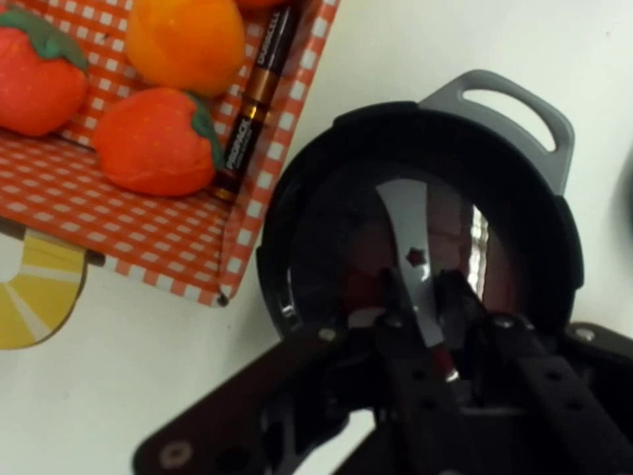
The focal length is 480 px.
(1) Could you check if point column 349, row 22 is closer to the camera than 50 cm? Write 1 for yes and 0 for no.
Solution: 1
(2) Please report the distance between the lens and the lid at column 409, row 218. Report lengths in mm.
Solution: 177
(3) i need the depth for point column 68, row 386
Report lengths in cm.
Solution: 28.0
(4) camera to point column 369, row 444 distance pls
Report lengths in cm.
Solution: 8.8
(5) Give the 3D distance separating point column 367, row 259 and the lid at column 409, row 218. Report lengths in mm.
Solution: 22
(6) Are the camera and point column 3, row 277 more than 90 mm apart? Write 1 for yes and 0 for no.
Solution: 1
